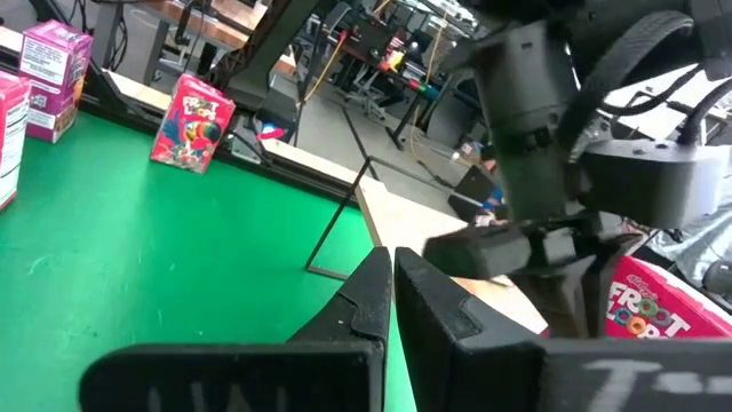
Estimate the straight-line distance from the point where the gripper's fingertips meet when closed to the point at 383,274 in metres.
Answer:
0.024

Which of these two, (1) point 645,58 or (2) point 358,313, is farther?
(1) point 645,58

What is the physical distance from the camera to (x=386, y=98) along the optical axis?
4.548 m

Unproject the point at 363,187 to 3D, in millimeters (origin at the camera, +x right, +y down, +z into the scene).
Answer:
(0, -20, 433)

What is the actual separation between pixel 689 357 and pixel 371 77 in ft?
15.109

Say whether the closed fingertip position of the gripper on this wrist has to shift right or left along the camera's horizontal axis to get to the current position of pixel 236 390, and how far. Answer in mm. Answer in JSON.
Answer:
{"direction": "left", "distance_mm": 23}

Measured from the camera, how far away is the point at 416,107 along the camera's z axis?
183.50 inches

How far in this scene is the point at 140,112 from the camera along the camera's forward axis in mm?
566

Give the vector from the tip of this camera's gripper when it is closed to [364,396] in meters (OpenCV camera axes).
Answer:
(-0.010, 0.000, -0.073)

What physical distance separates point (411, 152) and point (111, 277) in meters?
4.179

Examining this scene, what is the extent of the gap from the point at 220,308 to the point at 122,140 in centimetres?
31.5

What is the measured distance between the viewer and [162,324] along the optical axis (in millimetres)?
332

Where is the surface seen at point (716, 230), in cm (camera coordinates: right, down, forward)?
(322.9, 24.3, 334.8)

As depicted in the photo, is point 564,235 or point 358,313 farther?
point 564,235

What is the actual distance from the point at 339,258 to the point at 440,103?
4468mm

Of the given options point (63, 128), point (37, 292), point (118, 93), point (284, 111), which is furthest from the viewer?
point (284, 111)

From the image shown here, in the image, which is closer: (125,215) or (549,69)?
(549,69)

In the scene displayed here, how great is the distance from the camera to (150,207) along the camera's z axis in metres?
0.445

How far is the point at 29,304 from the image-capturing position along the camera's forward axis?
28.8 cm

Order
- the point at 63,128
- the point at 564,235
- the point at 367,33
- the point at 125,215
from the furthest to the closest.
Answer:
the point at 367,33, the point at 63,128, the point at 125,215, the point at 564,235

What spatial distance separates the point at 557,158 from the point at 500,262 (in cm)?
7.3

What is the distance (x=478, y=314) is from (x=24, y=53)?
0.525m

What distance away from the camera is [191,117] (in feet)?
1.656

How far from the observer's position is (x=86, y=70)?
0.515 metres

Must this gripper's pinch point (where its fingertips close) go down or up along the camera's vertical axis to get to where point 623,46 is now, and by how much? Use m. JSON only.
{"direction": "up", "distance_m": 0.090}

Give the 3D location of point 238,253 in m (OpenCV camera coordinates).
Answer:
(-0.153, 0.061, 0.457)

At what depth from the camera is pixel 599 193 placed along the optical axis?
7.60 inches
